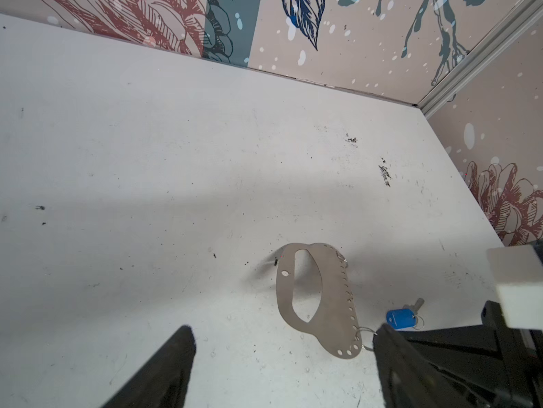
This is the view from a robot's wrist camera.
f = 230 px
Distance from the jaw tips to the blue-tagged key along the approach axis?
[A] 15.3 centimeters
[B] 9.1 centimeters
[A]

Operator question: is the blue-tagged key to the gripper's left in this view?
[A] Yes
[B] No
[B]

